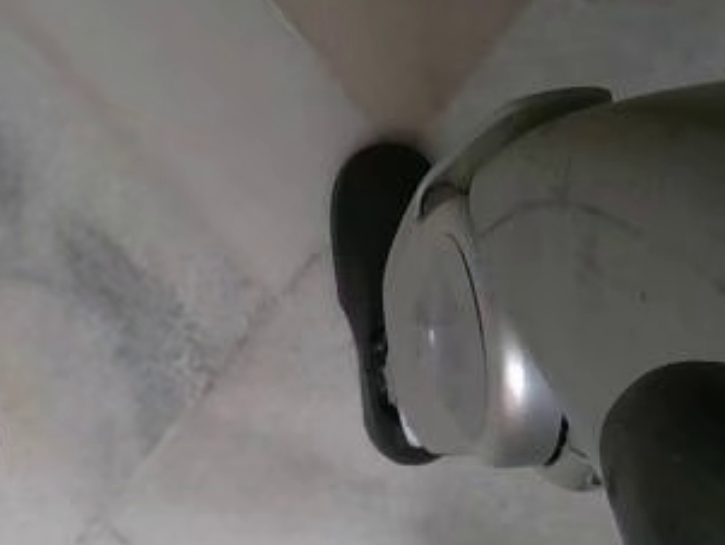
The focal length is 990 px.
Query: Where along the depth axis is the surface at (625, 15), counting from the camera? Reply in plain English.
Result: From where the picture was taken, the surface at (625, 15) is about 60.8 centimeters away.
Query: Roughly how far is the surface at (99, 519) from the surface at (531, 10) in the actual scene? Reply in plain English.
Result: The distance from the surface at (99, 519) to the surface at (531, 10) is 41.2 centimeters.
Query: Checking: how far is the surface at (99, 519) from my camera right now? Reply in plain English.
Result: Measured from the camera, the surface at (99, 519) is 61.9 centimeters away.
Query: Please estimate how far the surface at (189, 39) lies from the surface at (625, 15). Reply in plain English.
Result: The surface at (189, 39) and the surface at (625, 15) are 25.4 centimeters apart.
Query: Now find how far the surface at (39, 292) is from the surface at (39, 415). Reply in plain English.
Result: The actual distance between the surface at (39, 415) and the surface at (39, 292) is close to 8.0 centimeters.
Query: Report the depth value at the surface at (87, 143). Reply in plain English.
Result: The depth at the surface at (87, 143) is 59.0 centimeters.
